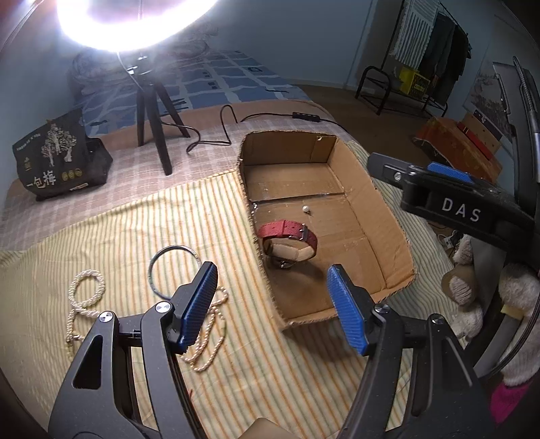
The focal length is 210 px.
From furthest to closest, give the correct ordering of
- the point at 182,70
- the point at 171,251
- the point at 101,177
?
the point at 182,70
the point at 101,177
the point at 171,251

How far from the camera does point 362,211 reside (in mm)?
289

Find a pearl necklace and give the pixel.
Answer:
(86, 297)

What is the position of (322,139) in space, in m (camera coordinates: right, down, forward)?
(0.087, -0.123, 0.329)

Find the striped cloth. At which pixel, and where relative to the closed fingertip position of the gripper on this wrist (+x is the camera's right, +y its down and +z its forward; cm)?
(209,215), offset (-8.2, -3.0, 14.4)

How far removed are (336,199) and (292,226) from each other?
0.14 m

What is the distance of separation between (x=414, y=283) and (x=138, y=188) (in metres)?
0.46

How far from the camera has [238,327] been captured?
196 millimetres

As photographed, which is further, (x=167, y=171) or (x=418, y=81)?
(x=418, y=81)

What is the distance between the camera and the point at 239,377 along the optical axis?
0.16m

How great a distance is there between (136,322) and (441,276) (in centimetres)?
41.0

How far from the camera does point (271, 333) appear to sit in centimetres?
19.7

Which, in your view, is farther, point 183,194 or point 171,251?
point 183,194

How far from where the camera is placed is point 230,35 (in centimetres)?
108.6

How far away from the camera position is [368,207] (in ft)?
0.91

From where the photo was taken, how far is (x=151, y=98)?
0.818ft

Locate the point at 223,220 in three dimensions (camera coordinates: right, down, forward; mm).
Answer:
(-62, 10, 274)

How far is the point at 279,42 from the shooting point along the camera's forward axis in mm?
1253

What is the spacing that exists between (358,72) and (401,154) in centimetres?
117.8

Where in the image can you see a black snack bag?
[54, 155]

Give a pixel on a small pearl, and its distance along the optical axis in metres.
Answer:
(306,209), 0.292 metres

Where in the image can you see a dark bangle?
[174,270]

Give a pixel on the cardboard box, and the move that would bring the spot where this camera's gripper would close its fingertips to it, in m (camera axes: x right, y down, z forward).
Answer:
(365, 215), offset (0.140, -0.030, 0.155)
